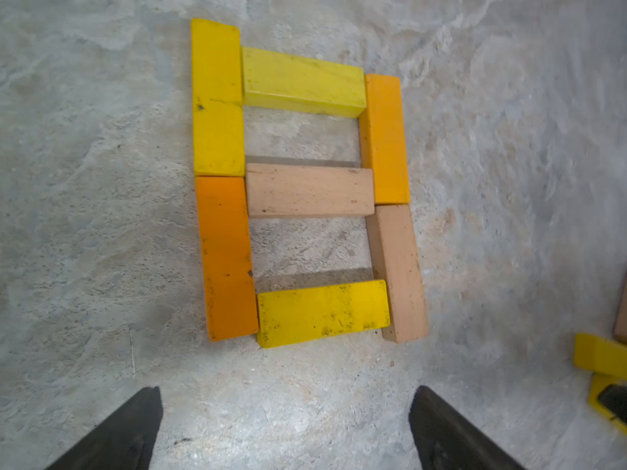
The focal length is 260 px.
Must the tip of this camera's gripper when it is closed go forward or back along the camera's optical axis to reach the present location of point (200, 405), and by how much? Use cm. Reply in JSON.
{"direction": "forward", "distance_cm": 4.6}

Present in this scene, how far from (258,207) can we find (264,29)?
0.13 meters

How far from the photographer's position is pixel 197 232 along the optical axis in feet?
0.50

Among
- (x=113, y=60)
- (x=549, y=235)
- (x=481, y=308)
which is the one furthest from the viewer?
(x=549, y=235)

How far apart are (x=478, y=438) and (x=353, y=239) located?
0.13 meters

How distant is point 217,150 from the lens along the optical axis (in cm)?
15.0

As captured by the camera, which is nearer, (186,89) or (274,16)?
(186,89)

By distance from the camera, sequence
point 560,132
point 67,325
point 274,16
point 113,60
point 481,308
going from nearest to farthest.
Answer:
point 67,325
point 113,60
point 274,16
point 481,308
point 560,132

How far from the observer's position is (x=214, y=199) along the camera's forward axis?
147 millimetres

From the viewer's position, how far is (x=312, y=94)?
0.18 meters

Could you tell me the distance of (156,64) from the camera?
0.15m

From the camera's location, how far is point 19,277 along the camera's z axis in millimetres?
114

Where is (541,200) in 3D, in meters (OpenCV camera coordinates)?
(0.217, -0.031, 0.282)

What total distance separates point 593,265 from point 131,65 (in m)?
0.44

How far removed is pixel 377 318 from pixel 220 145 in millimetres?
142

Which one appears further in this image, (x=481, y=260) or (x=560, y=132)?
(x=560, y=132)

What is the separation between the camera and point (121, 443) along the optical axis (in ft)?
0.21

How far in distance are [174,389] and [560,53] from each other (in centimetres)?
47.4

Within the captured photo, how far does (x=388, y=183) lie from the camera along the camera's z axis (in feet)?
0.64

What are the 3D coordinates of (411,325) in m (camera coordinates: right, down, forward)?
(0.066, 0.059, 0.187)

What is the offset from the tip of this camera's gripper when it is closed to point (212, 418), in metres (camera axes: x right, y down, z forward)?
(-0.047, 0.044, 0.048)

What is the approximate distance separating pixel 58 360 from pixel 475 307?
28.4 cm

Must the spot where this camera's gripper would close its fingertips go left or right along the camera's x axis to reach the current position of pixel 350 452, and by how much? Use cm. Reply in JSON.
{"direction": "right", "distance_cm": 3.5}

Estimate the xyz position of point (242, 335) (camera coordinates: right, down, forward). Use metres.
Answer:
(-0.040, 0.053, 0.141)

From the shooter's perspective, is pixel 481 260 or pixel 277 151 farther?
pixel 481 260

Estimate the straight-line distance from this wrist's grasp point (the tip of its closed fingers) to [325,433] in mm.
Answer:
99

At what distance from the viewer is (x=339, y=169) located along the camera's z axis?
180 mm
